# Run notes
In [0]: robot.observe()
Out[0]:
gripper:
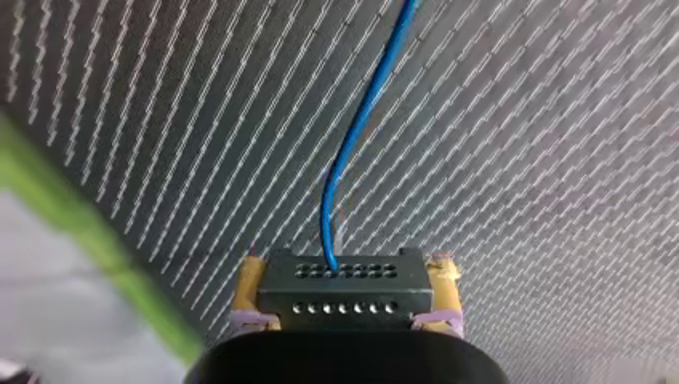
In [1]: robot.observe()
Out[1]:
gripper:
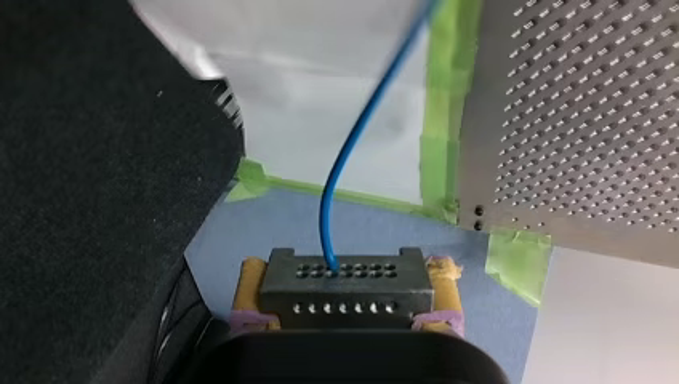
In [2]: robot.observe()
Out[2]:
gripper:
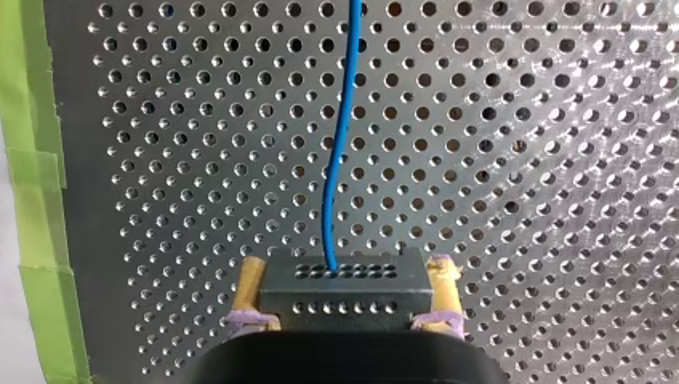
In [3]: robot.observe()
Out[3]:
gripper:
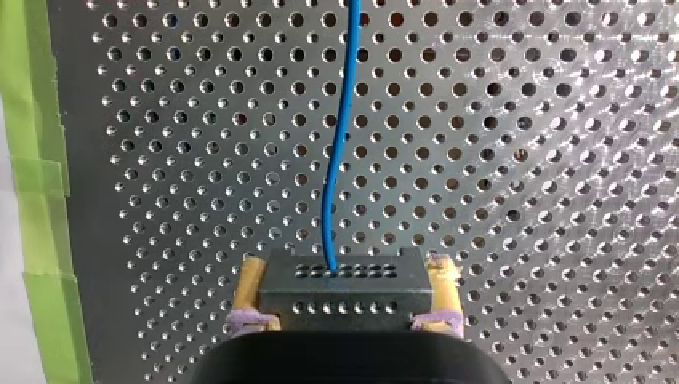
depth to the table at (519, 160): 12.1 inches
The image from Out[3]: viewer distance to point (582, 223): 12.4 inches
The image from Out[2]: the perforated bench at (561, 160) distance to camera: 12.0 inches
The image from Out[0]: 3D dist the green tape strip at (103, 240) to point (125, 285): 2.6 inches
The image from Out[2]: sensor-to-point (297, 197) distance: 13.2 inches
